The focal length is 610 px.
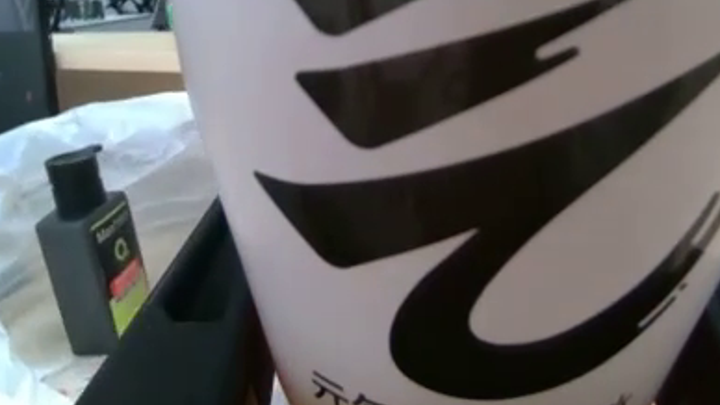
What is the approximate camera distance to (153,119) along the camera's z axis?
0.48 metres

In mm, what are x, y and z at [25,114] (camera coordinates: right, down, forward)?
(-353, -95, 668)

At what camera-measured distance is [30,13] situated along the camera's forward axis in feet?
2.13

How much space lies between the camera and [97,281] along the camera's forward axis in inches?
17.25

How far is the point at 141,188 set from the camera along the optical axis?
0.53 metres

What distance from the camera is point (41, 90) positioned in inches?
26.01

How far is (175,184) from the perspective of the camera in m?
0.53

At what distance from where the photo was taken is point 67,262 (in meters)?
0.43

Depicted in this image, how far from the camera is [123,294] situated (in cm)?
46.6

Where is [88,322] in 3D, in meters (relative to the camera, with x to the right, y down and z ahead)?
(-0.187, 0.083, 0.446)

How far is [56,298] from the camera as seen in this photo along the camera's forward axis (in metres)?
0.44

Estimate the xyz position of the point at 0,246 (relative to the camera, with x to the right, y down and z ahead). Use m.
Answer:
(-0.258, 0.031, 0.464)
